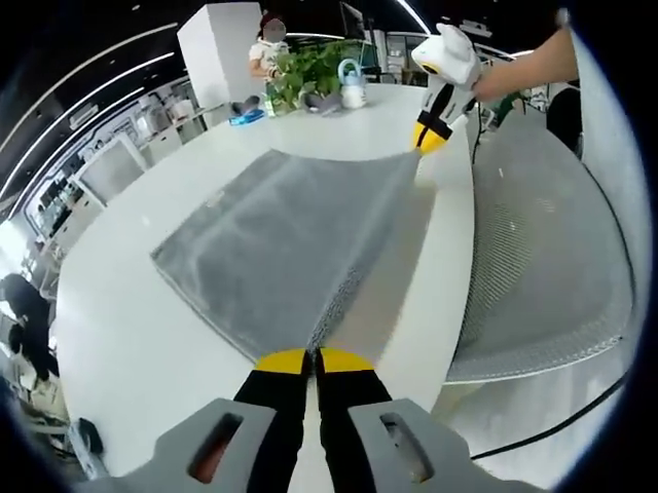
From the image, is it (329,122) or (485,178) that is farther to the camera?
(329,122)

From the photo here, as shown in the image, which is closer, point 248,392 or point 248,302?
point 248,392

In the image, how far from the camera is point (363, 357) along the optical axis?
6.58 inches

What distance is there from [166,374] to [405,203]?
1.233ft

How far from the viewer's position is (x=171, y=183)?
1.675 feet

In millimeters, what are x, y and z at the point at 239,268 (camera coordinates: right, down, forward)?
(-97, 22, 244)

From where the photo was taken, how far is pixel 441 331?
0.554ft

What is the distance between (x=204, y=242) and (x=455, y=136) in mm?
652

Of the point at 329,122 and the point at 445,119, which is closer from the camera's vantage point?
the point at 445,119

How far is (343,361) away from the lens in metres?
0.090

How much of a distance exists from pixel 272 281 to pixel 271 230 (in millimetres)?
80

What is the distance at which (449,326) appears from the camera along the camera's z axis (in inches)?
6.68

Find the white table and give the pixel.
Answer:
[123, 339]

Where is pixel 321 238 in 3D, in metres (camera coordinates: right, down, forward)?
(0.000, -0.013, 0.258)

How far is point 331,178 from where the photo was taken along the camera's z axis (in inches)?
13.50

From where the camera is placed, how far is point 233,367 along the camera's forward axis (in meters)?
0.171

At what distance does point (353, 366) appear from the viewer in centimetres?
8.6

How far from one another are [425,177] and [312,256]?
246 millimetres

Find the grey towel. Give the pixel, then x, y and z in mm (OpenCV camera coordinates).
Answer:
(288, 231), at (-42, -23, 273)
